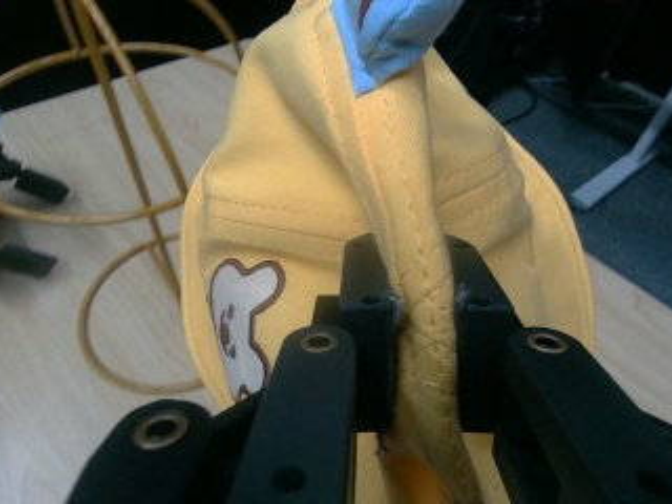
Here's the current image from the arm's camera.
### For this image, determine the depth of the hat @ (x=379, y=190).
8.6 cm

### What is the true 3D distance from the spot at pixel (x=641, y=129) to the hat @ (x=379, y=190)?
195.9 cm

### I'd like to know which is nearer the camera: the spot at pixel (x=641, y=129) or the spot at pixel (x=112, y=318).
The spot at pixel (x=112, y=318)

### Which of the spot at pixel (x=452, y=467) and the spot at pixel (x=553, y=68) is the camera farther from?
The spot at pixel (x=553, y=68)

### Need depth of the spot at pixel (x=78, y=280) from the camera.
41.0 cm

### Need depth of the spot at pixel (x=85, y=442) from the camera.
32.3 cm

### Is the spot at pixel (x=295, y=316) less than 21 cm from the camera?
Yes

